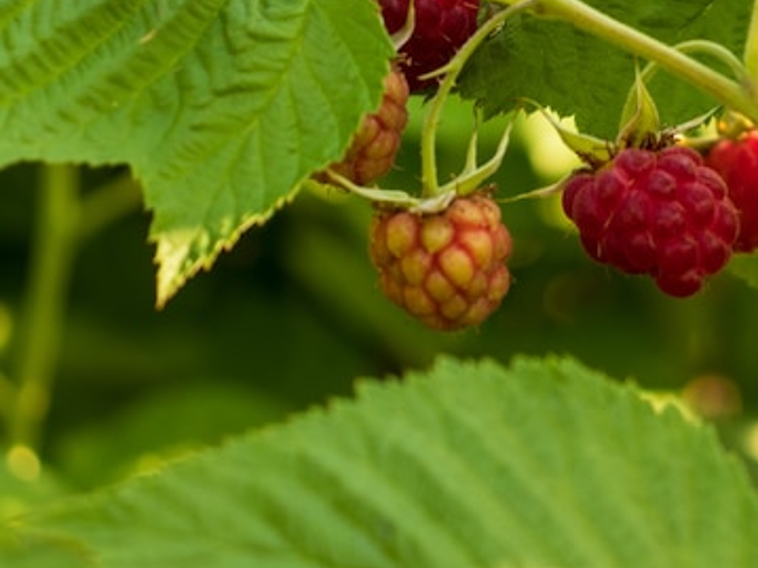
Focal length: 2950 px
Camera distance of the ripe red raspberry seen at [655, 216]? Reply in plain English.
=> From the lens, the ripe red raspberry seen at [655, 216] is about 31.4 cm away.
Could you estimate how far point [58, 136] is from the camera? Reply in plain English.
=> The camera is separated from point [58, 136] by 28.8 cm.
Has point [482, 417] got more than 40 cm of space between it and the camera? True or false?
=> False
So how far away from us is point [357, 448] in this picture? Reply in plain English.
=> The camera is separated from point [357, 448] by 24.3 cm.
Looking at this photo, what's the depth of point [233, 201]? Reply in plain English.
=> The distance from the camera to point [233, 201] is 28.6 cm.
